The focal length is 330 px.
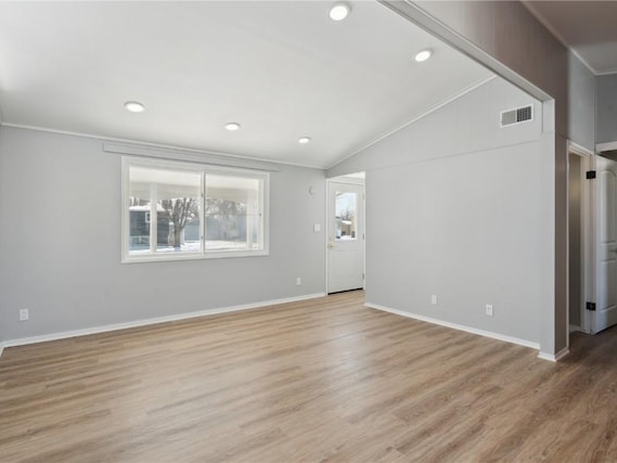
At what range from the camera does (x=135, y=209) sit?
4.43 metres

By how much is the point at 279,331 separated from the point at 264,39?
3.13m

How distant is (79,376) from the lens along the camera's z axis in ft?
9.68

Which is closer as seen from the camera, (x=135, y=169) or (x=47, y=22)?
(x=47, y=22)

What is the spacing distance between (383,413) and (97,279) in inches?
143

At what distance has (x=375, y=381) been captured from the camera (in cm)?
277

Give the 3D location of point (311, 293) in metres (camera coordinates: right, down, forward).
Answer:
(0.07, 1.11, 6.02)

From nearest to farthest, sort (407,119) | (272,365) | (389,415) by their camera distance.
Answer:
1. (389,415)
2. (272,365)
3. (407,119)

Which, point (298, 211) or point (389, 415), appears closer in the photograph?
point (389, 415)

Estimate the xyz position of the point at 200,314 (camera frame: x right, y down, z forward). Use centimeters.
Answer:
(-155, 120, 487)

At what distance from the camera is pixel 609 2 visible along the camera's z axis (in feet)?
8.45

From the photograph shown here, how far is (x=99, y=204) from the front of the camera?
4146 mm

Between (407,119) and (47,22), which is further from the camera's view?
(407,119)

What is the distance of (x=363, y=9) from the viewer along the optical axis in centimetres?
256

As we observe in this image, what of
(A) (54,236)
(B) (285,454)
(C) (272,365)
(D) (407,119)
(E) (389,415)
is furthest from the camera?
(D) (407,119)

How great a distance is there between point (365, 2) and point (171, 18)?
56.6 inches

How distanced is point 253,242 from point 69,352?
8.95 ft

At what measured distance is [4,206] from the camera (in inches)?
144

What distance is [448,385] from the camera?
2667mm

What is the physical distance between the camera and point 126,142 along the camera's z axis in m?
4.30

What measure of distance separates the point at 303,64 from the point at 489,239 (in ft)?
9.24

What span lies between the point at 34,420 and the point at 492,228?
4.43 meters

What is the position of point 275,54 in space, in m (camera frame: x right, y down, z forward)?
(-0.28, -1.57, 2.98)
